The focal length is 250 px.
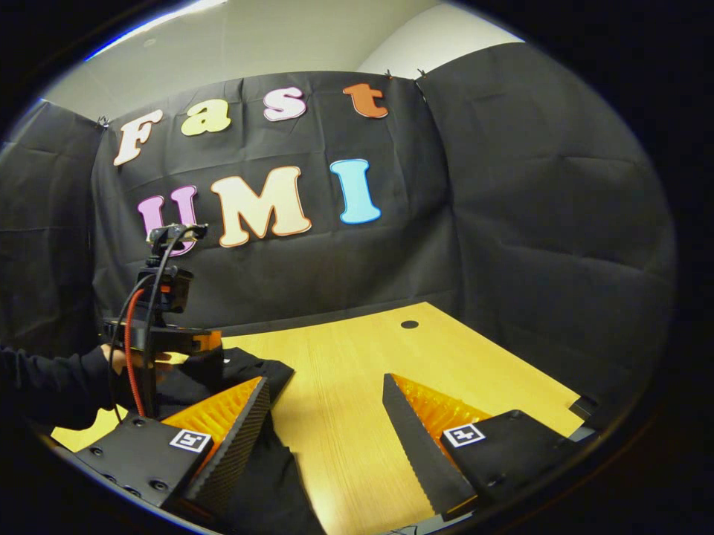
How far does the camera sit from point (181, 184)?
752 millimetres

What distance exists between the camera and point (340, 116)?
86.6 centimetres

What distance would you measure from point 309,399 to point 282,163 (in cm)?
88.8

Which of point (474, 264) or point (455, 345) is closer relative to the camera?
point (455, 345)

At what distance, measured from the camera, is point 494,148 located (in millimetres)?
724

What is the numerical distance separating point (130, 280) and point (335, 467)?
110.9cm

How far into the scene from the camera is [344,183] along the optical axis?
0.893m

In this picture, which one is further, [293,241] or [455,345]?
[293,241]

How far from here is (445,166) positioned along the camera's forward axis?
97.2 centimetres

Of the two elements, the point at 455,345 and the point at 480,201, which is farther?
the point at 480,201

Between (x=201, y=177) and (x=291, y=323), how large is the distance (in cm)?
76.9

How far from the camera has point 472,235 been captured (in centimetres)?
95.4

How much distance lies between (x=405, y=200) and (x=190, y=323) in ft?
3.417

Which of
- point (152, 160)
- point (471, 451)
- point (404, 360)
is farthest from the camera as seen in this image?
point (152, 160)

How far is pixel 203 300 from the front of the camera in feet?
2.665

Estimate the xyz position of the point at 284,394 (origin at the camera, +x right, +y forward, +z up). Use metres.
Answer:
(-0.130, 0.389, -0.272)

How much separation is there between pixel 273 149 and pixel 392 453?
1.076 meters

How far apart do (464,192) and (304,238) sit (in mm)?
701

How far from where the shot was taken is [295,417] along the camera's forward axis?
0.325 meters

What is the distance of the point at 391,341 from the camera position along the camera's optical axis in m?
0.574

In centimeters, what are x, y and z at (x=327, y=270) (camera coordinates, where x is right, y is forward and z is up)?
(-10.9, 92.1, -0.9)

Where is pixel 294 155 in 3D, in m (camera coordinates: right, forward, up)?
(-0.223, 0.847, 0.503)

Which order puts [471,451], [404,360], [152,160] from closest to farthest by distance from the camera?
1. [471,451]
2. [404,360]
3. [152,160]
